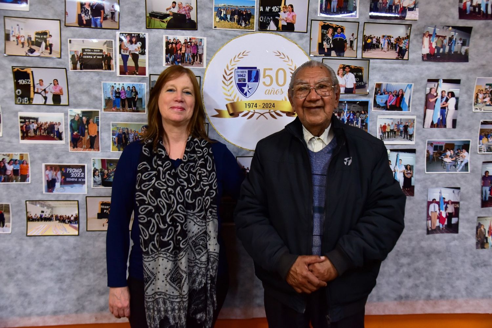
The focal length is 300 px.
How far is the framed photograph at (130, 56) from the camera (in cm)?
156.1
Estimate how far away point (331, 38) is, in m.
1.64
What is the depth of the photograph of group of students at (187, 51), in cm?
158.0
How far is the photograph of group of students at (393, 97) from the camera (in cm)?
169.4
